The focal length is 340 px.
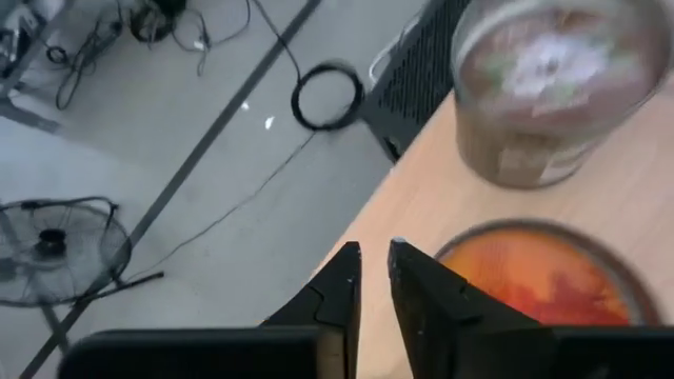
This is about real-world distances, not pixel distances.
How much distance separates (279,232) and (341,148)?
15.64 inches

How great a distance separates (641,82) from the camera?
0.396 feet

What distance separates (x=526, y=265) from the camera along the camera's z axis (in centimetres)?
18.2

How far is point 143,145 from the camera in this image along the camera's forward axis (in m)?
1.69

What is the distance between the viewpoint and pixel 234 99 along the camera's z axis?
1.55 metres

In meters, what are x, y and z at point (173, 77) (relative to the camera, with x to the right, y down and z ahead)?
(-0.857, -0.595, 1.743)

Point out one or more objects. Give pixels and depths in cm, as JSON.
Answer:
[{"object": "orange-filled jar", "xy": [532, 275], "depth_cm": 18.0}]

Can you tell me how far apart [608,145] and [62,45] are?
2.91 metres

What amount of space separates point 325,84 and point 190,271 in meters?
0.94

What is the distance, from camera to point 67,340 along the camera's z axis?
154.6 centimetres

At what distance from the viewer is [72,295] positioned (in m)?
1.27

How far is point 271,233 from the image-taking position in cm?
132.0

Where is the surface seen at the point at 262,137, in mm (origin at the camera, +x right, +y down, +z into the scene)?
(-325, -235, 1441)

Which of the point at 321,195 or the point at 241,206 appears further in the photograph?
the point at 241,206

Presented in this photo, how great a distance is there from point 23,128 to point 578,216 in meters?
2.88

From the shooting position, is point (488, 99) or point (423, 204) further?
point (423, 204)

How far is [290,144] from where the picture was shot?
1.39m

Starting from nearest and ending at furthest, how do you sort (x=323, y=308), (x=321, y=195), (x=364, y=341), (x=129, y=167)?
(x=323, y=308) → (x=364, y=341) → (x=321, y=195) → (x=129, y=167)
